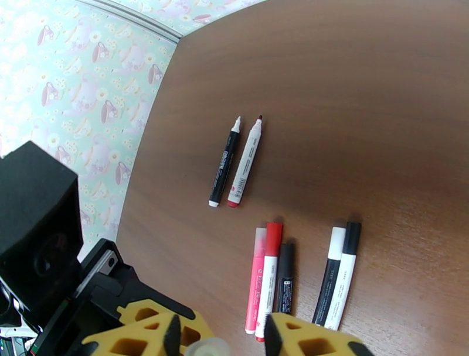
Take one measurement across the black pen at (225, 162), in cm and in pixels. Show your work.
Real size ≈ 14.0 cm
Edges: (212, 207), (240, 116)
Apparent size = sqrt((240 - 212)^2 + (207 - 116)^2) = 95 px
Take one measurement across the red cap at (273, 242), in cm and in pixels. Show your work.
Real size ≈ 3.8 cm
Edges: (273, 256), (274, 222)
Apparent size = sqrt((274 - 273)^2 + (256 - 222)^2) = 34 px
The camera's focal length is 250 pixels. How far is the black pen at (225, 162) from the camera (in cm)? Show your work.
Depth = focal length * real size / apparent size = 250 * 14.0 / 95 = 36.8 cm
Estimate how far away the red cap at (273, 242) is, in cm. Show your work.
Depth = focal length * real size / apparent size = 250 * 3.8 / 34 = 27.9 cm
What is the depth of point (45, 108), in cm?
47.7
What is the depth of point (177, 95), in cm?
53.4
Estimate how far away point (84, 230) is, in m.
0.632
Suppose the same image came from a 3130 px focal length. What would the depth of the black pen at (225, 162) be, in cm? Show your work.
Depth = focal length * real size / apparent size = 3130 * 14.0 / 95 = 461.3 cm
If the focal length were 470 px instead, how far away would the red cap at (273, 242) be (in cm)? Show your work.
Depth = focal length * real size / apparent size = 470 * 3.8 / 34 = 52.5 cm
